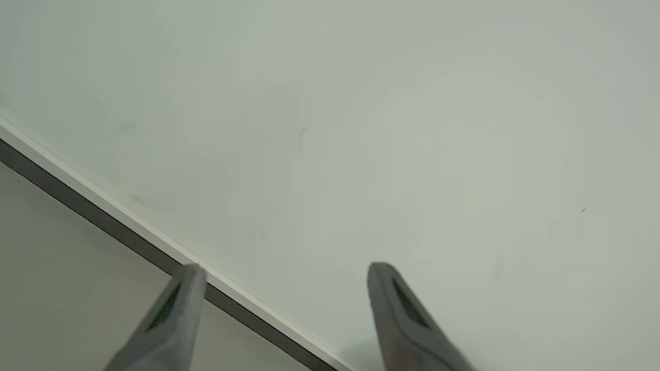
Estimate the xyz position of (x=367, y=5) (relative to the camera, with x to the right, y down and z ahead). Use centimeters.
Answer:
(4.4, -22.1, 53.7)

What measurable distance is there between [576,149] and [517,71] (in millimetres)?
157

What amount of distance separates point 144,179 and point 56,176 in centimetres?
14.5

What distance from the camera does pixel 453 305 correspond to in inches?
30.34

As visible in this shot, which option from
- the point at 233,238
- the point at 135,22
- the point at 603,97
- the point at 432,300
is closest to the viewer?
the point at 135,22

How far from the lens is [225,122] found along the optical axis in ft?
1.953

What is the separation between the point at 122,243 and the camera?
67.8cm

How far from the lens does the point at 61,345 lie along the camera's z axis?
47.7cm

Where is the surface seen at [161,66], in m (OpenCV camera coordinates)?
(-0.234, -0.166, 0.557)

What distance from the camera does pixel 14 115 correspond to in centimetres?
57.3

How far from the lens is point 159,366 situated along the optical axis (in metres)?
0.070

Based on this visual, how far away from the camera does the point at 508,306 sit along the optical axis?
77.4 centimetres

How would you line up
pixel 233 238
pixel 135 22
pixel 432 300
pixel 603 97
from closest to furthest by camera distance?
pixel 135 22, pixel 603 97, pixel 233 238, pixel 432 300

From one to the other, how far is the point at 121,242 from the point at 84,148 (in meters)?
0.178

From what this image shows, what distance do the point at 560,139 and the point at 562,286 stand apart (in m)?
0.292

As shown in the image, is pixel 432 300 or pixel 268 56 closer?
pixel 268 56

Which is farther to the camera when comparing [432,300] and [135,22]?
[432,300]

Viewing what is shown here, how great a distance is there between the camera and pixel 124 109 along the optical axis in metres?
0.579

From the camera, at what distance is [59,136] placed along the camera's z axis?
23.32 inches

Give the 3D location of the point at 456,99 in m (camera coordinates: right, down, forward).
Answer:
(0.171, -0.115, 0.595)

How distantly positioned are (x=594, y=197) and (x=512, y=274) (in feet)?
0.580

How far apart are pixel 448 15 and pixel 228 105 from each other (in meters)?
0.308

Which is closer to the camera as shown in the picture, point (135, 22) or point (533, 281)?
point (135, 22)
